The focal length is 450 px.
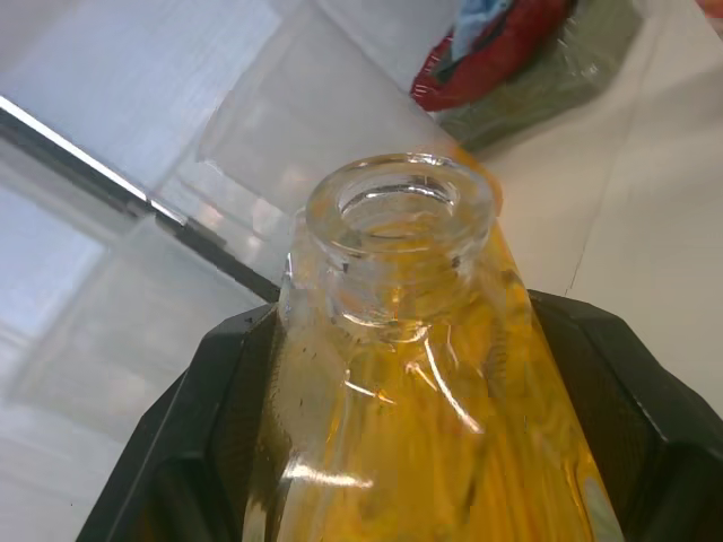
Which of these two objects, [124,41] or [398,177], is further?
[124,41]

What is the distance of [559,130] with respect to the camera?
0.431m

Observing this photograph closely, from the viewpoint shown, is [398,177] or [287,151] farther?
[287,151]

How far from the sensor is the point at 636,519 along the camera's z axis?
0.214 ft

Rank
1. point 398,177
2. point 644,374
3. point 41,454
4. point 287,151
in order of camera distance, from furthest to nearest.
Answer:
point 41,454 → point 287,151 → point 398,177 → point 644,374

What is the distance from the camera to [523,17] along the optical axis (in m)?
0.385

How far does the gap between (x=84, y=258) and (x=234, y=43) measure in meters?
0.403

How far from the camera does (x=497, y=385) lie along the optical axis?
2.96 inches

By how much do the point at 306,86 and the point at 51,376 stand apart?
321 millimetres

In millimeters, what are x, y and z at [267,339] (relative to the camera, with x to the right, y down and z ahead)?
(-18, 13, 84)

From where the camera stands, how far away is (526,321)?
0.084 m

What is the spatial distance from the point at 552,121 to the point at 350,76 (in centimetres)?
21.9

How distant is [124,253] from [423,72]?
412mm

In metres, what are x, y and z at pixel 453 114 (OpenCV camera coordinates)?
(0.106, -0.178, 0.508)

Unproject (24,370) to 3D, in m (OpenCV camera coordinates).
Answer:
(-0.288, 0.086, 0.375)

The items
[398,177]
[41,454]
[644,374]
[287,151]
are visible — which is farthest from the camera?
[41,454]

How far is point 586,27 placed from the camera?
39.2 cm

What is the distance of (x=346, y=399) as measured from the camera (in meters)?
0.076

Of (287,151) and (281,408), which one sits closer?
(281,408)

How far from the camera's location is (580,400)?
0.074 metres

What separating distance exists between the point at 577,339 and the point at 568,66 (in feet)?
1.325

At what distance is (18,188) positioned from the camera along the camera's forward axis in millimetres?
580

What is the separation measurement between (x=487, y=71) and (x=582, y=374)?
40.6 cm
